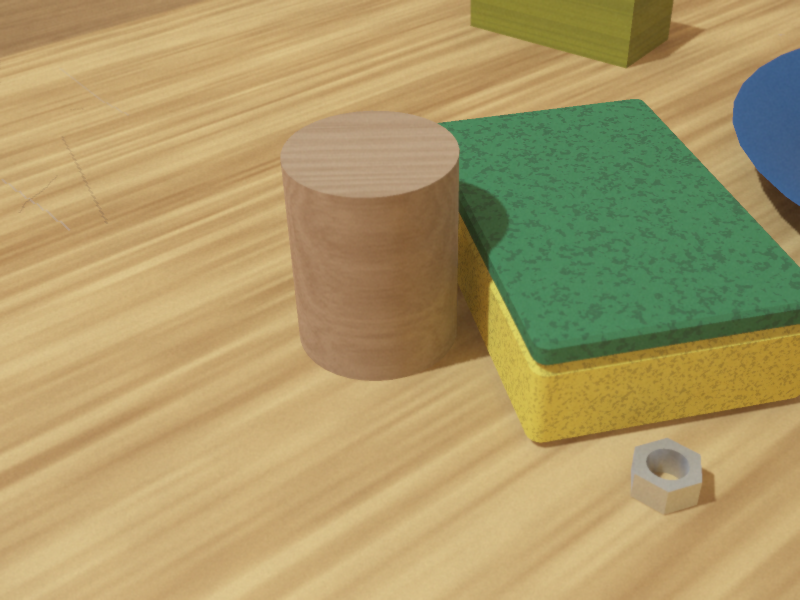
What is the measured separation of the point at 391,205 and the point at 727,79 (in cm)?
19.9

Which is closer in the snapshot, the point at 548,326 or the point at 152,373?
the point at 548,326

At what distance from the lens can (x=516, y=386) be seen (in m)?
0.212

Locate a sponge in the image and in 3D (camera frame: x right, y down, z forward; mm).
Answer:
(617, 273), at (46, -6, 210)

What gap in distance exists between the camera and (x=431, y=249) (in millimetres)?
212

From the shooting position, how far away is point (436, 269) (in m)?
0.216

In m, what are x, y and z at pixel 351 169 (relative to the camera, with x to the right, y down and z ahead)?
(-0.010, -0.027, 0.207)

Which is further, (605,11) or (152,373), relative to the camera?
(605,11)

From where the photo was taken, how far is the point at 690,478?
19.3 cm

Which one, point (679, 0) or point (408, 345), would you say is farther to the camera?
point (679, 0)

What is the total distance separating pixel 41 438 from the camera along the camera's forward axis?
215 millimetres

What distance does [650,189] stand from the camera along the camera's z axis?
0.237m

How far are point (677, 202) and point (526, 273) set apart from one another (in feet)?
0.153

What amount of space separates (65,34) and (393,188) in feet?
6.598

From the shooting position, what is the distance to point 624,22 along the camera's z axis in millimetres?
350

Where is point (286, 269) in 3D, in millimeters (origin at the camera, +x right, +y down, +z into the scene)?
(-30, -8, 264)

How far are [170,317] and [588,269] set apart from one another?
105 millimetres

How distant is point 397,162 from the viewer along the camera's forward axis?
0.209 meters
